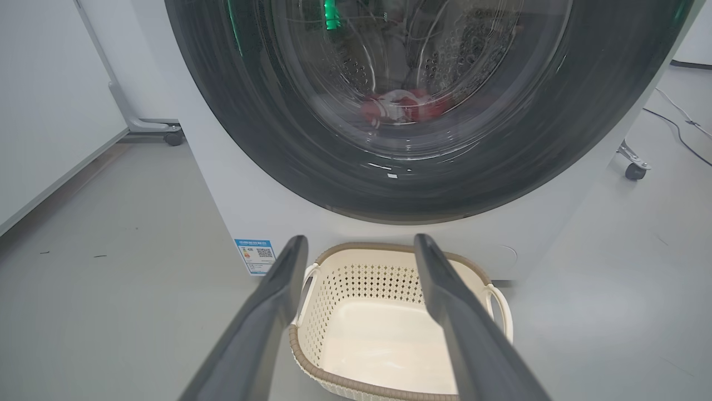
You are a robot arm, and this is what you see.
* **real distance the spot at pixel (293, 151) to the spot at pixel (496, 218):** 337 mm.
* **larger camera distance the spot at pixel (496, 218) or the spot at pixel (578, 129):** The spot at pixel (496, 218).
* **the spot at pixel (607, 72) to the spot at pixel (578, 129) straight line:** 61 mm.
